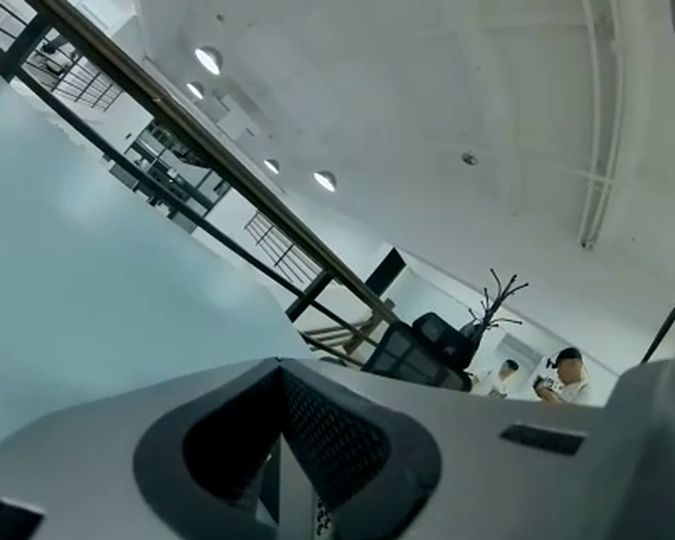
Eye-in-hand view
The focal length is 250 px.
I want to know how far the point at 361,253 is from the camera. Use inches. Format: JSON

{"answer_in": 223.1}

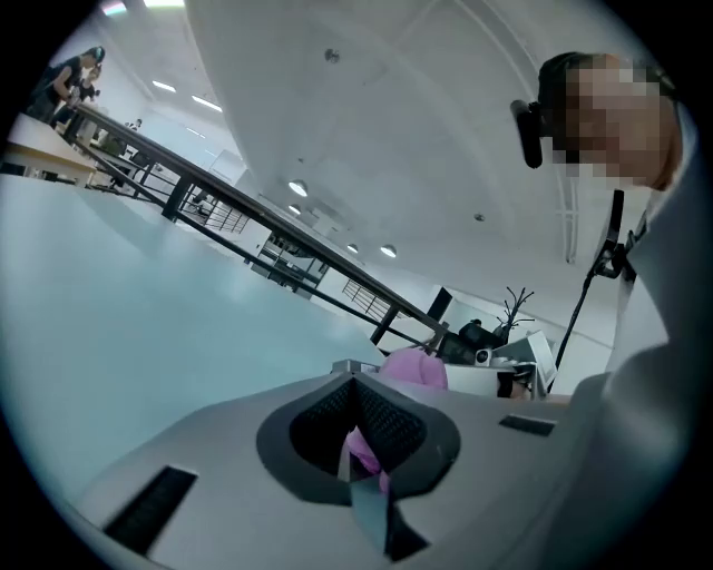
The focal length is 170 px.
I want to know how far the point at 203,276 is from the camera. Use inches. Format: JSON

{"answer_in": 13.6}

